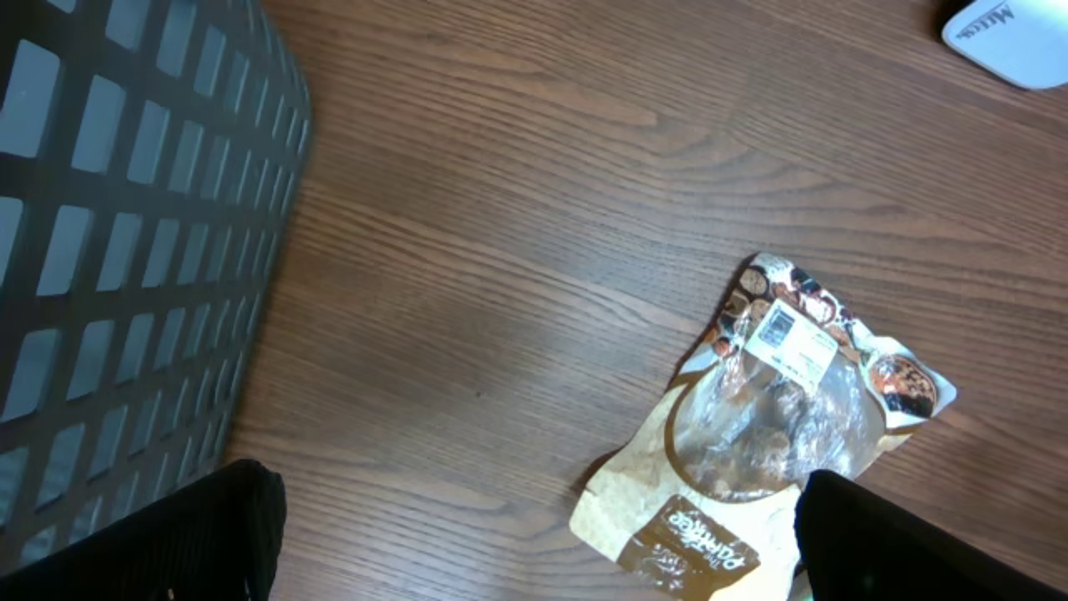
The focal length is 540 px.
**Question:** How much jaw opening does the white label require? Answer in a sentence.
**Answer:** The physical width of the white label comes out to 5.0 cm.

**Question:** From where this photo was taken, how far away is the white label? Answer in a sentence.
**Answer:** From the lens, the white label is about 34.6 cm away.

